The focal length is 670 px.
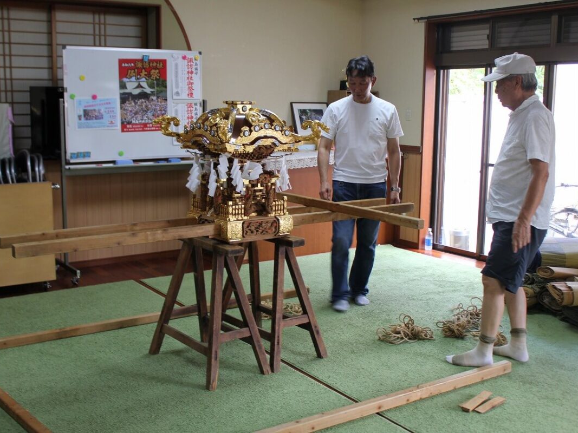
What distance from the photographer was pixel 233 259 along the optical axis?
317cm

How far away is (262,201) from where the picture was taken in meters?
3.28

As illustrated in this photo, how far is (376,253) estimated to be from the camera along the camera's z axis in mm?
6008

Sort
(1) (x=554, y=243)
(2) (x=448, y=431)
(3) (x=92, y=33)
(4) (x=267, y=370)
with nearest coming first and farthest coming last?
(2) (x=448, y=431) → (4) (x=267, y=370) → (1) (x=554, y=243) → (3) (x=92, y=33)

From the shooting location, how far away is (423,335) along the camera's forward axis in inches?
149

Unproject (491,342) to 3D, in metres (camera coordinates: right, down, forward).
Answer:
(0.99, 0.62, 3.29)

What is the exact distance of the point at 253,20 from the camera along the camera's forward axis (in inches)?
245

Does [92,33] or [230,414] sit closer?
[230,414]

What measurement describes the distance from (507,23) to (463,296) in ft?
8.15

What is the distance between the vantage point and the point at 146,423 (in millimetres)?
2742

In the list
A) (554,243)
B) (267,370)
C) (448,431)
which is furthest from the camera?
(554,243)

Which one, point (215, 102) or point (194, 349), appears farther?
point (215, 102)

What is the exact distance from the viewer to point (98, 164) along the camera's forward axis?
521 cm

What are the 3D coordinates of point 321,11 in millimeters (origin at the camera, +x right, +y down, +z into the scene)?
(324, -2049, 6676)

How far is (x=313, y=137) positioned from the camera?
3.42m

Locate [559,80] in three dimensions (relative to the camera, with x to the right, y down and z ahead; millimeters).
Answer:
(2159, -1088, 5370)

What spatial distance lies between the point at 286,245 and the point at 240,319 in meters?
0.88

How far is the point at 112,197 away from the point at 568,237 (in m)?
3.72

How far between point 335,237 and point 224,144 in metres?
1.36

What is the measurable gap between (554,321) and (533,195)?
145 centimetres

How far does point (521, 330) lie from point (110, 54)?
3580 mm

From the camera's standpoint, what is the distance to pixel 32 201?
15.3 ft
